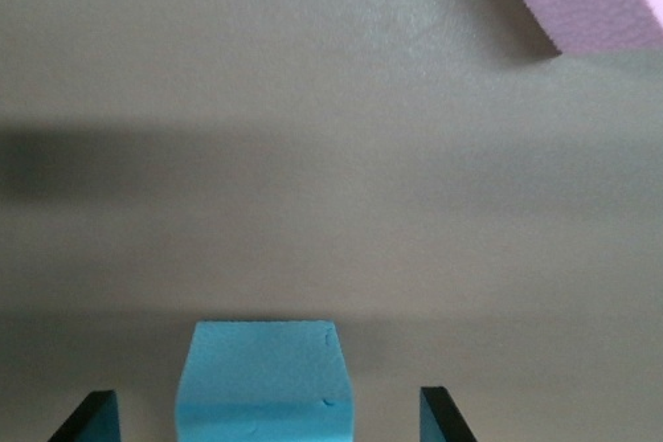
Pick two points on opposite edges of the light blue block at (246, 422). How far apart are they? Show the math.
Actual size ~ 5.4 cm
Opposite edges: (176, 422), (352, 422)
Size in pixels = 352 - 176 = 176 px
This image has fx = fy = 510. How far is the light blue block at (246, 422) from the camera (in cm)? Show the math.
Distance from the camera = focal length * actual size / size in pixels = 510 * 5.4 / 176 = 15.6 cm
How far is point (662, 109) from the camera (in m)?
0.201
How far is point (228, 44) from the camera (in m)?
0.187
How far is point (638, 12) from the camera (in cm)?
13.6
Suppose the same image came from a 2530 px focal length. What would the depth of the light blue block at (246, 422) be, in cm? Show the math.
Distance from the camera = focal length * actual size / size in pixels = 2530 * 5.4 / 176 = 77.6 cm
